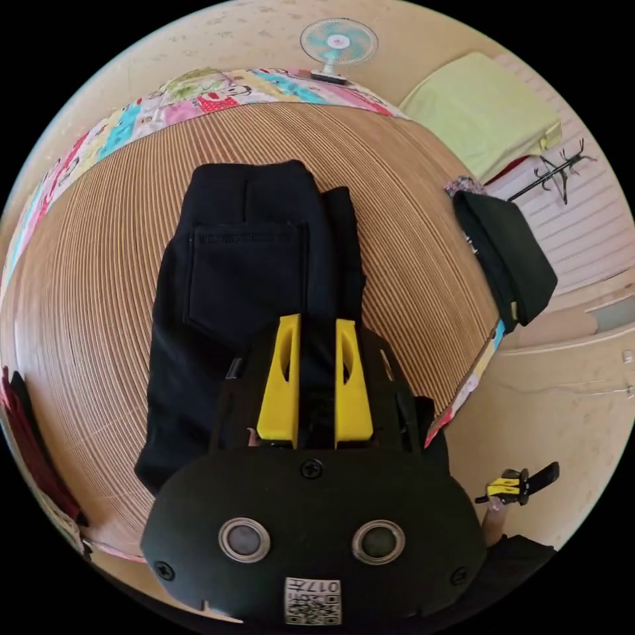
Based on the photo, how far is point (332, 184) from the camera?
23.2cm

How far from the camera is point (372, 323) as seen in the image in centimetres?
20.2

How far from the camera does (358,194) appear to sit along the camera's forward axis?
234 mm
